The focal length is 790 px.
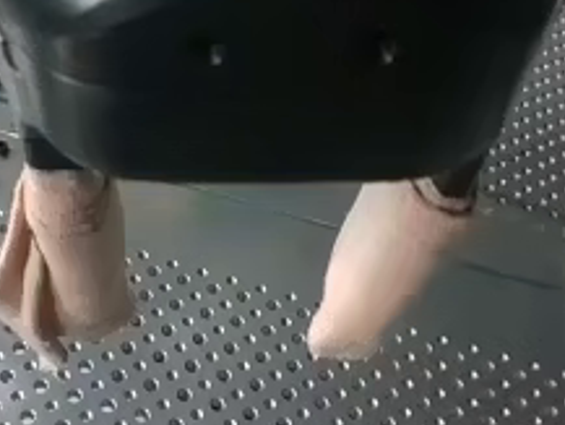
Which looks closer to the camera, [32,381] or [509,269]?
[32,381]

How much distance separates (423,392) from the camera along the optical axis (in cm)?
49.0

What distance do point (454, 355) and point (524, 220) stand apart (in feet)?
0.474

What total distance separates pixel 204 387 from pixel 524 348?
215 mm

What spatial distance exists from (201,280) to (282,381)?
0.085 metres

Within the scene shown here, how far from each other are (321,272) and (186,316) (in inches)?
4.00

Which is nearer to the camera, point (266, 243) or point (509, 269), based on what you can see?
point (266, 243)

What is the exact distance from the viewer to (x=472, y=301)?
1.797 feet

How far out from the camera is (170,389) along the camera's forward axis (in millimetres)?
448

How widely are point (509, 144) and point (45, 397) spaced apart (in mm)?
419

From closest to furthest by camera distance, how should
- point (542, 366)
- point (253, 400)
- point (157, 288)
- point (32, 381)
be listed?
1. point (32, 381)
2. point (253, 400)
3. point (157, 288)
4. point (542, 366)

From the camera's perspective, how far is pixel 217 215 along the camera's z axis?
54.4 cm

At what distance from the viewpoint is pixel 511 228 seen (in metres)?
0.602

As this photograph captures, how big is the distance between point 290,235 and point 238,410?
14.1 cm

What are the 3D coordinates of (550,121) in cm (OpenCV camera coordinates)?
(21.9, -7.4, 69.3)

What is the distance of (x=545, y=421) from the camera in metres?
0.499

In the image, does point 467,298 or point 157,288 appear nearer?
point 157,288

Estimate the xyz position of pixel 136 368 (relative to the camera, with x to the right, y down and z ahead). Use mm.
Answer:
(-86, 92, 457)

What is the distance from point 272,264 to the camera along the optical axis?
528 mm

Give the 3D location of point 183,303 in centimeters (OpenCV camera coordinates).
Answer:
(-6.2, 5.7, 49.0)

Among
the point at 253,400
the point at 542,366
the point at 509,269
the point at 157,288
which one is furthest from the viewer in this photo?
the point at 509,269

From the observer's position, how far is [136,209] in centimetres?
53.0

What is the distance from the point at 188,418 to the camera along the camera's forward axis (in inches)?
17.33
